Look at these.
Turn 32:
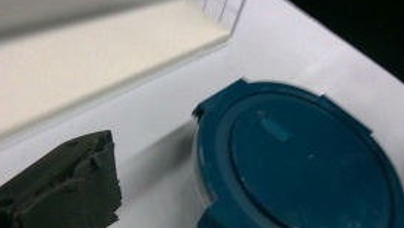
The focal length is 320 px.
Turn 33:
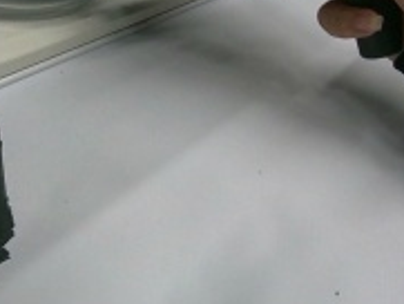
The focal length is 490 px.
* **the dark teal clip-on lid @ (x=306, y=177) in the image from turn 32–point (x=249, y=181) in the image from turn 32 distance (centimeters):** 4
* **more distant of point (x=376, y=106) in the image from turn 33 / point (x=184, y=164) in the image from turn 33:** point (x=376, y=106) in the image from turn 33
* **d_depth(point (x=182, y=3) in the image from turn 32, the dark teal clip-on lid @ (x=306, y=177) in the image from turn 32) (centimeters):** 21
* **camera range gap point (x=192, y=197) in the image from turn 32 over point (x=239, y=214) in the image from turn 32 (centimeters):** 8
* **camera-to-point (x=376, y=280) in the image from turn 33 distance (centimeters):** 22
